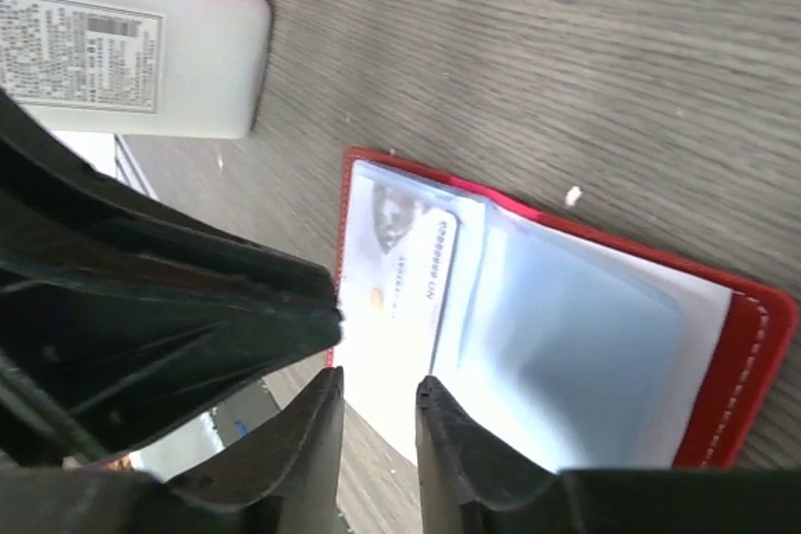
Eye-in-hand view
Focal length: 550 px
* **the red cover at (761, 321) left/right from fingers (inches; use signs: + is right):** +2.9
